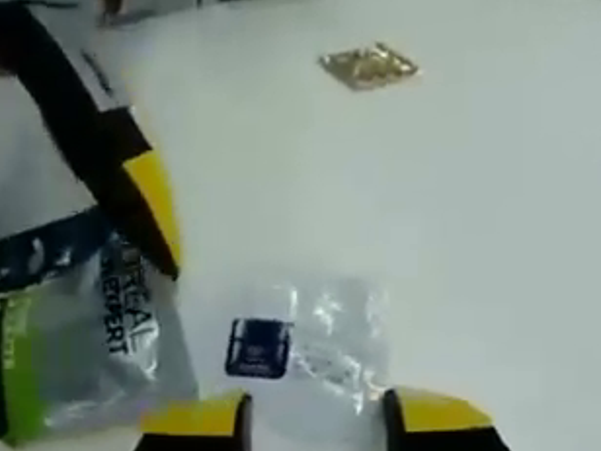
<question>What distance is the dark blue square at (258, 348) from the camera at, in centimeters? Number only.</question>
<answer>13.8</answer>
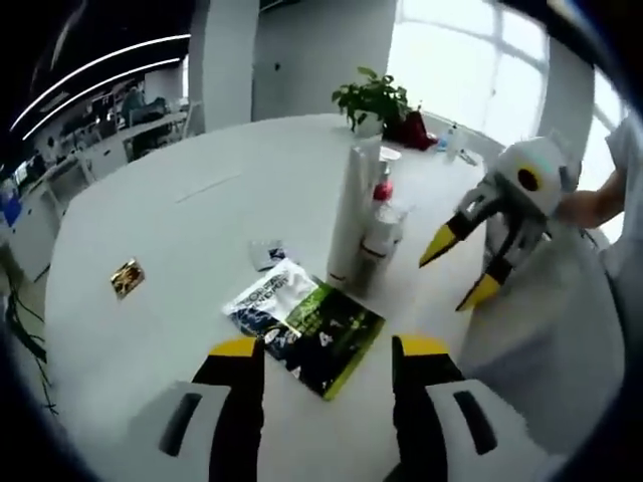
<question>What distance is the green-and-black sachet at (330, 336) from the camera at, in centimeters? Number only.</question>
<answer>21.8</answer>
